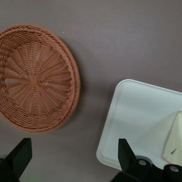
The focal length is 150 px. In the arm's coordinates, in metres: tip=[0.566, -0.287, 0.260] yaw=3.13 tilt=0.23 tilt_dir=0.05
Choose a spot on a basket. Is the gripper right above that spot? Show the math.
Basket: at (31, 77)
Spot straight below the gripper: (102, 95)
Gap right in the picture ≈ -0.209 m
Gap up in the picture ≈ 0.049 m
Picture right, in the arm's axes = (cos(yaw), sin(yaw)) = (cos(3.13), sin(3.13)) = (-1.000, 0.012)
Picture up, in the arm's axes = (-sin(yaw), cos(yaw)) = (-0.012, -1.000)
Move = gap right · picture right + gap up · picture up = -0.209 · (-1.000, 0.012) + 0.049 · (-0.012, -1.000) = (0.208, -0.052) m
Goal = tip + move = (0.566, -0.287) + (0.208, -0.052) = (0.774, -0.339) m
Length of the move = √(0.208² + (-0.052)²) = 0.214 m
Lined up (within 0.02 m)? 0.214 ≥ 0.02, so no
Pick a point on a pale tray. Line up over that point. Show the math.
Pale tray: at (135, 113)
Spot straight below the gripper: (102, 95)
Gap right in the picture ≈ 0.090 m
Gap up in the picture ≈ -0.049 m
Picture right, in the arm's axes = (cos(yaw), sin(yaw)) = (cos(3.13), sin(3.13)) = (-1.000, 0.012)
Picture up, in the arm's axes = (-sin(yaw), cos(yaw)) = (-0.012, -1.000)
Move = gap right · picture right + gap up · picture up = 0.090 · (-1.000, 0.012) + (-0.049) · (-0.012, -1.000) = (-0.089, 0.050) m
Goal = tip + move = (0.566, -0.287) + (-0.089, 0.050) = (0.477, -0.237) m
Length of the move = √((-0.089)² + 0.050²) = 0.102 m
Lined up already (within 0.02 m)? 0.102 ≥ 0.02, so no
